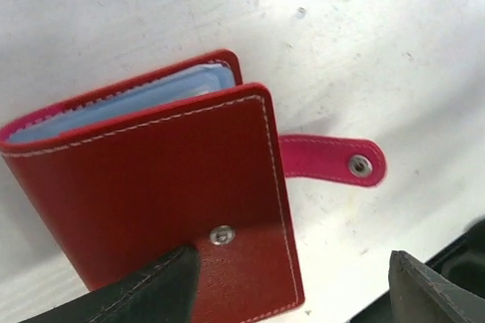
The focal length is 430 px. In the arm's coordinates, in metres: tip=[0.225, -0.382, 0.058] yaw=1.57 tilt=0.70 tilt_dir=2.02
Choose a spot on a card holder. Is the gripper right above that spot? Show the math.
Card holder: at (151, 178)
Spot straight below the gripper: (278, 246)
Error right in the picture ≈ -0.035 m
Error up in the picture ≈ 0.035 m
Picture right, in the arm's axes = (cos(yaw), sin(yaw)) = (cos(1.57), sin(1.57)) = (0.001, 1.000)
Picture up, in the arm's axes = (-sin(yaw), cos(yaw)) = (-1.000, 0.001)
Move = error right · picture right + error up · picture up = -0.035 · (0.001, 1.000) + 0.035 · (-1.000, 0.001) = (-0.035, -0.035) m
Goal = tip + move = (0.225, -0.382) + (-0.035, -0.035) = (0.190, -0.417) m
Distance to move = √((-0.035)² + (-0.035)²) = 0.049 m
Lined up (within 0.02 m)? 0.049 ≥ 0.02, so no
